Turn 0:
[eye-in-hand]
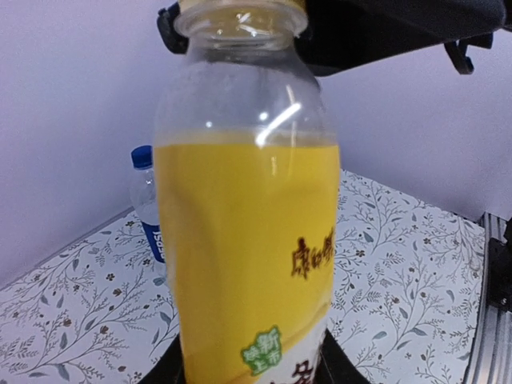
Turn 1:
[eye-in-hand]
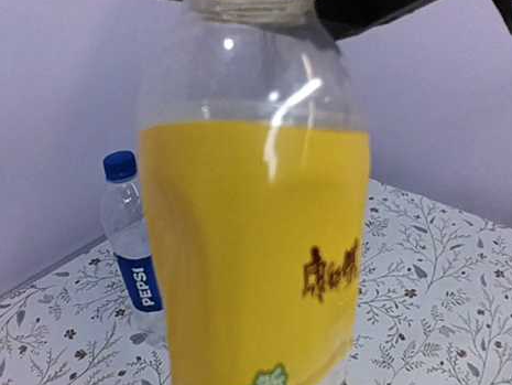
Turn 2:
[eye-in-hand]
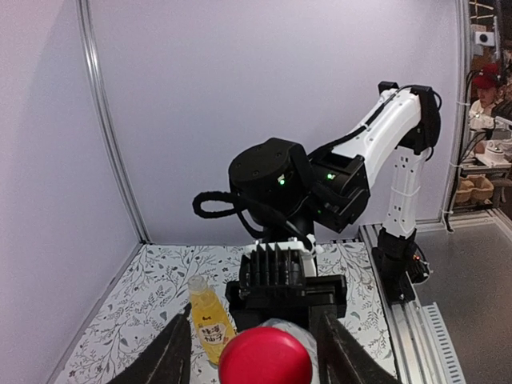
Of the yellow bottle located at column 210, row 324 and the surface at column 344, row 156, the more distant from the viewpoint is the yellow bottle located at column 210, row 324.
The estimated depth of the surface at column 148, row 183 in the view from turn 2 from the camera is 0.83 metres.
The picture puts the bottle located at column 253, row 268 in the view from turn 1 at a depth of 0.05 metres.
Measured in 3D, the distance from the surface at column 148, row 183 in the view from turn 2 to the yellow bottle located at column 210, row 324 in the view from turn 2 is 0.56 metres.
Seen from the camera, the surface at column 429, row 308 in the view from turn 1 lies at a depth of 0.45 metres.
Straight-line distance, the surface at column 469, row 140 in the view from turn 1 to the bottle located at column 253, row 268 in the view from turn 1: 0.72 metres.
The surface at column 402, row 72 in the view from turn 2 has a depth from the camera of 0.58 metres.
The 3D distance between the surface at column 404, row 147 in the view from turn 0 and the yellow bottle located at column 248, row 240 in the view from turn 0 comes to 0.71 metres.
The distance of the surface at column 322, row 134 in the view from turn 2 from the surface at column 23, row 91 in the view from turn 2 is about 0.74 metres.
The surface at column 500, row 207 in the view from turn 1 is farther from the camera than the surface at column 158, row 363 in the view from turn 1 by 0.25 metres.
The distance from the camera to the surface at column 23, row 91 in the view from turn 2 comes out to 0.44 metres.
